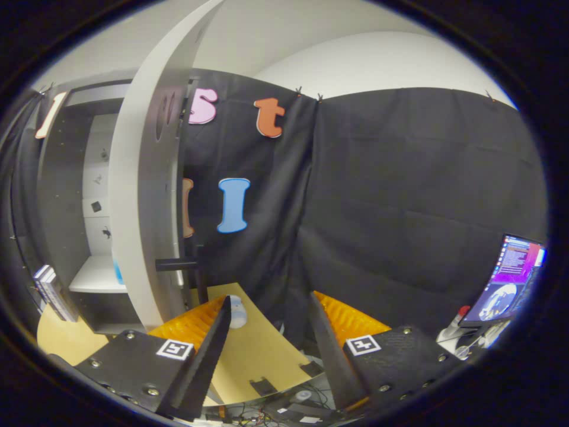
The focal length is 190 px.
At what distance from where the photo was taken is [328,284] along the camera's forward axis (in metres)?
1.024

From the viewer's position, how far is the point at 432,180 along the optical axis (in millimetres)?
576

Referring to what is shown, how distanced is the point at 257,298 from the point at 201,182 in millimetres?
1041

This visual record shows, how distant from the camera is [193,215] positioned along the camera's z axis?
960 millimetres

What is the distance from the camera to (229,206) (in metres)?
1.046

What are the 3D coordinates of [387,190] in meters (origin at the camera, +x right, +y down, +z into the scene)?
(0.446, -0.116, 0.749)

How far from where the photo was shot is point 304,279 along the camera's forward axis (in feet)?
4.164

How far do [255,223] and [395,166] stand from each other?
0.837 m

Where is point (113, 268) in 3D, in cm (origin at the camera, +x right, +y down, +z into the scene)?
(-52.4, 18.9, 40.1)

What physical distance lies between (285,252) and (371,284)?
659 mm

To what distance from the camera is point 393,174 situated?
2.365ft

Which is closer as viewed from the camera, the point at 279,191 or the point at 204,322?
the point at 204,322

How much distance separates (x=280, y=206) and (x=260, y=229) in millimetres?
198

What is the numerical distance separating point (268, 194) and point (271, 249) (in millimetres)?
414

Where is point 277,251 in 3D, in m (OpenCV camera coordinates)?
(-0.047, 0.292, 1.275)

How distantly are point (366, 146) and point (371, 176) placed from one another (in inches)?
6.76

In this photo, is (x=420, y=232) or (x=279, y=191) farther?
(x=279, y=191)

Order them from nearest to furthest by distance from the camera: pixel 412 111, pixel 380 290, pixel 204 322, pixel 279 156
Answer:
pixel 204 322 → pixel 412 111 → pixel 380 290 → pixel 279 156

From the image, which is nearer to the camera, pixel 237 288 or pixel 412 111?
pixel 412 111

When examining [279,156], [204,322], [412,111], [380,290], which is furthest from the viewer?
[279,156]

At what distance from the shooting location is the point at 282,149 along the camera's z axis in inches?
42.73

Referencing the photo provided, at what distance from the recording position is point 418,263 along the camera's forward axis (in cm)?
62.6

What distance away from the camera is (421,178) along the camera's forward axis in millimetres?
619
